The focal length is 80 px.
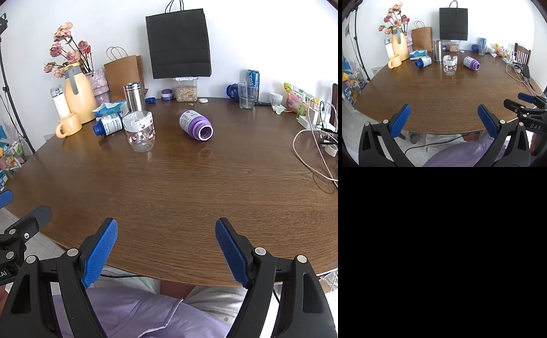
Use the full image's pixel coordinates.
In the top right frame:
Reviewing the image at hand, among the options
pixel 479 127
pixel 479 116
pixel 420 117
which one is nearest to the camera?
pixel 479 116

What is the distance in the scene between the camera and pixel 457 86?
1.076 feet

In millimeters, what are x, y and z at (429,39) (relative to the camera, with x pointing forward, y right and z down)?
(675, -139, -410)

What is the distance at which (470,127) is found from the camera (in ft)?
0.615

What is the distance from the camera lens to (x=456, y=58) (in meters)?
0.346

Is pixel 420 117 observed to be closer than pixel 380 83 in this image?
Yes

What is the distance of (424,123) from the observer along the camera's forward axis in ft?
0.661

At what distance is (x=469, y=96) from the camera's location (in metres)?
0.282

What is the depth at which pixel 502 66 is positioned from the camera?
19.70 inches

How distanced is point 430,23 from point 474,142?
0.922m

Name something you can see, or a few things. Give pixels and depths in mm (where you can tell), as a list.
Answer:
- purple bottle [471, 63]: 401 mm
- brown table [439, 92]: 301 mm
- charger [518, 70]
- clear glass cup [450, 65]
- steel canister [437, 51]: 469 mm
- blue bottle [424, 62]: 434 mm

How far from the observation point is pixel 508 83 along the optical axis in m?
0.334

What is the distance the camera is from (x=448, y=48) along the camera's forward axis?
0.776m

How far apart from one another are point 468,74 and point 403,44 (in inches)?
21.29

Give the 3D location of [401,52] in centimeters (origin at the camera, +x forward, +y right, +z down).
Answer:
(54.3, -34.0, -24.1)

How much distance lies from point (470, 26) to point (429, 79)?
0.699 metres

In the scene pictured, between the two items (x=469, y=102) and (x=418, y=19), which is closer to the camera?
(x=469, y=102)

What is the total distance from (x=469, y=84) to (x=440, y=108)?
0.562ft
